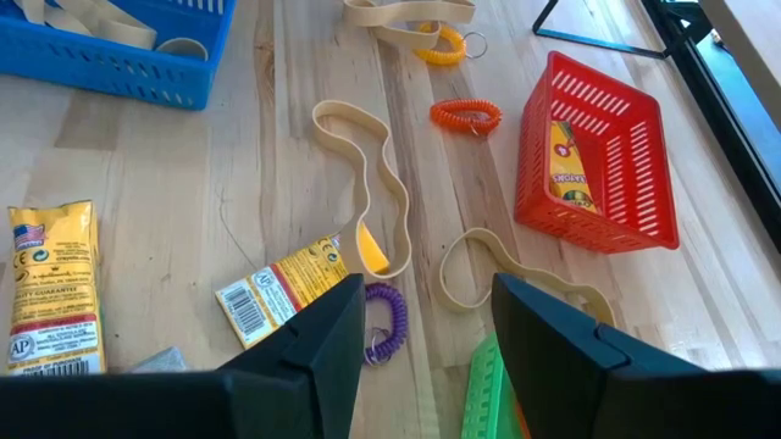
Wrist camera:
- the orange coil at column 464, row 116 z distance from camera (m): 0.34
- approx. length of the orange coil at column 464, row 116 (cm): 6
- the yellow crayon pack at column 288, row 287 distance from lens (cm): 22
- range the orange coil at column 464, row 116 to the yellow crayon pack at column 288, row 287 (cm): 21
